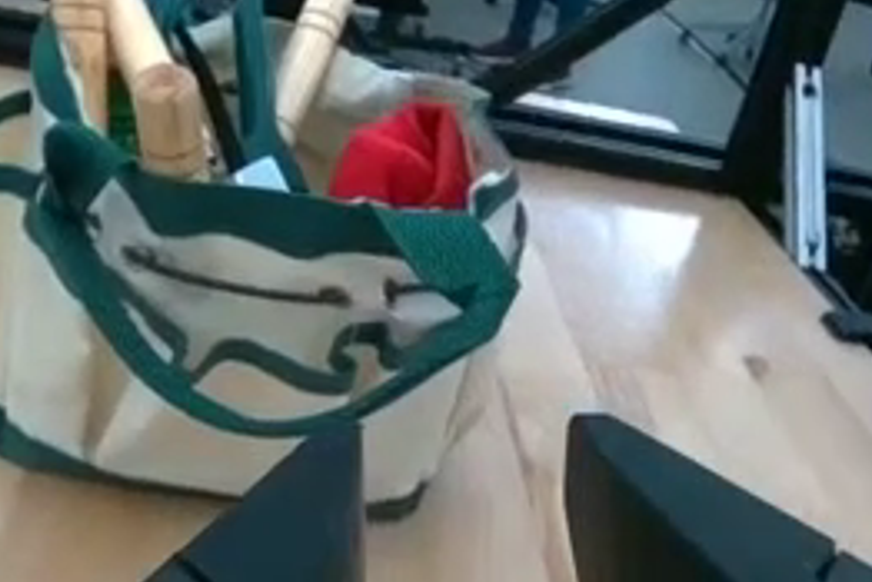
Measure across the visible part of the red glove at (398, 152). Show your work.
Actual size ≈ 4.3 cm
Endpoints: (341, 152), (470, 152)
Size in the image = 470 - 341 = 129 px
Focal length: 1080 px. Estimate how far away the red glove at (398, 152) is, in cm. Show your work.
Depth = focal length * actual size / size in the image = 1080 * 4.3 / 129 = 36.0 cm
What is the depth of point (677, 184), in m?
0.80
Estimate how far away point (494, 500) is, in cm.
41.7
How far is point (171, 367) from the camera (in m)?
0.29
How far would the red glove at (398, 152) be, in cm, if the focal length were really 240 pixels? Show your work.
Depth = focal length * actual size / size in the image = 240 * 4.3 / 129 = 8.0 cm
